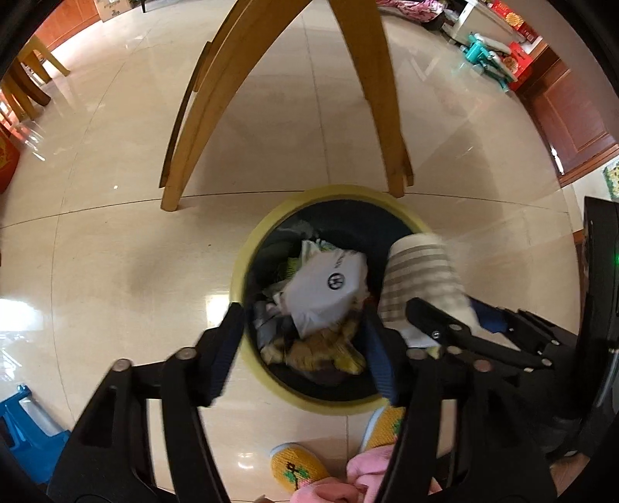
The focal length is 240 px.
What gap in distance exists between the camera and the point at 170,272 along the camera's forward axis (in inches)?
17.06

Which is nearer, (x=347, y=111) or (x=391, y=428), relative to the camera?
(x=391, y=428)

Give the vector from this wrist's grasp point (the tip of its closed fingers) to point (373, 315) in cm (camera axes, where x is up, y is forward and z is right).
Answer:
(0.0, -2.2, 3.4)

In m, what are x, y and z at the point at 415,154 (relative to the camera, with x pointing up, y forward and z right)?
(0.235, 0.555, 0.295)

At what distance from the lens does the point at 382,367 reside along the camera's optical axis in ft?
0.266

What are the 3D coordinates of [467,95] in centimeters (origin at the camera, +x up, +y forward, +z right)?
(62.9, 68.9, 69.3)

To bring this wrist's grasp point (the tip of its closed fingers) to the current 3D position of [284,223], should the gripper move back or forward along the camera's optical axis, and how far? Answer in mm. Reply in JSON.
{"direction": "forward", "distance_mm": 127}

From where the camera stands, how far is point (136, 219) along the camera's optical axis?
0.446 m

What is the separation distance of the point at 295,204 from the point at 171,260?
34.0 cm

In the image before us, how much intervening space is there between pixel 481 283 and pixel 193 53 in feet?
3.850

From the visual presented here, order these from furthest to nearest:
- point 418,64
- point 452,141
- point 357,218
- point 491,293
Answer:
point 418,64 → point 452,141 → point 491,293 → point 357,218

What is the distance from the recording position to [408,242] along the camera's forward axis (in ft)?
0.598

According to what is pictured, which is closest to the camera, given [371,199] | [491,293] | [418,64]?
[371,199]

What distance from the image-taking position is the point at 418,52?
0.723 meters

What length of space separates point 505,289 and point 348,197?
636 mm

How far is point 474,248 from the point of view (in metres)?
0.520

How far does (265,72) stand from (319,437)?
961 mm

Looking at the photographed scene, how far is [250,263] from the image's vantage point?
22.4cm

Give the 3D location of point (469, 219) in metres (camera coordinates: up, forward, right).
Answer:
(0.065, 0.536, 0.450)

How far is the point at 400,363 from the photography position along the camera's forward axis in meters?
0.074

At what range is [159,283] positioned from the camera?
0.425 m

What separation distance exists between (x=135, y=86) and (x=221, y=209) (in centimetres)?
62.5

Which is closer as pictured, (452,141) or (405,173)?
(405,173)

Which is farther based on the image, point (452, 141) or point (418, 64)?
point (418, 64)

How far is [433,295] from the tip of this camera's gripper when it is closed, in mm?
92

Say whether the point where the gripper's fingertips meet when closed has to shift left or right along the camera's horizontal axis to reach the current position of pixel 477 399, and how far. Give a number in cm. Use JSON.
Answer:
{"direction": "right", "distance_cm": 5.6}

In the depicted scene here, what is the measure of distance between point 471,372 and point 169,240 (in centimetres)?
51.8
